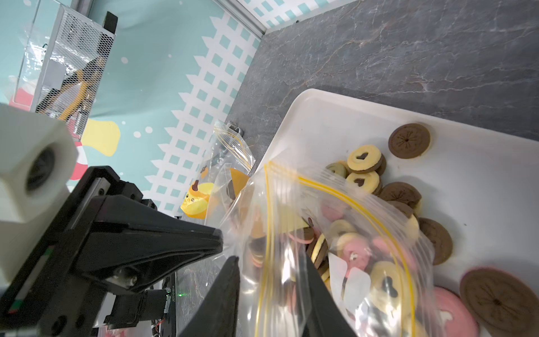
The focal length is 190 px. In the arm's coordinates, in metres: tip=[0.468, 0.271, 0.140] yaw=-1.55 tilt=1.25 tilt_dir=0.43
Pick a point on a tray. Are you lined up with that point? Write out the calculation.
Tray: pixel (474, 178)
Going straight down, the gripper lands at: (288, 273)
Error right in the picture ≈ 0.088 m
Error up in the picture ≈ 0.056 m
Picture right, in the arm's axes = (cos(yaw), sin(yaw)) = (cos(-1.55), sin(-1.55)) = (0.021, -1.000)
Picture up, in the arm's axes = (-sin(yaw), cos(yaw)) = (1.000, 0.021)
Move = error right × picture right + error up × picture up = 0.088 × (0.021, -1.000) + 0.056 × (1.000, 0.021) = (0.058, -0.087) m
New position = tip + move = (0.468, 0.271) + (0.058, -0.087) = (0.526, 0.184) m
Length of the move = √(0.058² + (-0.087)²) = 0.105 m
Lined up (within 0.02 m)? 0.105 ≥ 0.02, so no
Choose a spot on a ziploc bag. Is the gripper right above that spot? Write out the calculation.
Ziploc bag: pixel (229, 153)
Going straight down, the gripper lands at: (288, 273)
Error right in the picture ≈ -0.235 m
Error up in the picture ≈ 0.244 m
Picture right, in the arm's axes = (cos(yaw), sin(yaw)) = (cos(-1.55), sin(-1.55)) = (0.021, -1.000)
Picture up, in the arm's axes = (-sin(yaw), cos(yaw)) = (1.000, 0.021)
Move = error right × picture right + error up × picture up = -0.235 × (0.021, -1.000) + 0.244 × (1.000, 0.021) = (0.239, 0.240) m
New position = tip + move = (0.468, 0.271) + (0.239, 0.240) = (0.707, 0.511) m
Length of the move = √(0.239² + 0.240²) = 0.339 m
Lined up (within 0.02 m)? 0.339 ≥ 0.02, so no
